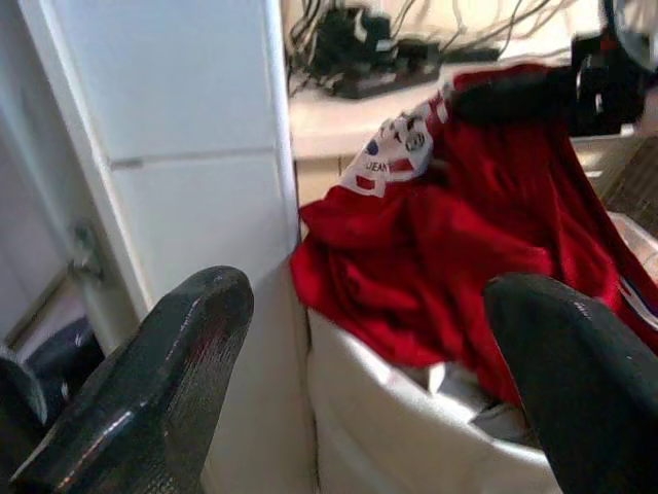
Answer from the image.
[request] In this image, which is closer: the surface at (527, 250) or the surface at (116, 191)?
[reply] surface at (527, 250)
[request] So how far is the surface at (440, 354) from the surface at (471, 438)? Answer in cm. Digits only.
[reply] 5.6
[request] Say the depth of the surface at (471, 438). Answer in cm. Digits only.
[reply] 26.7
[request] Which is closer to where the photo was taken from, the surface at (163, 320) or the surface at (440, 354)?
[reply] surface at (163, 320)
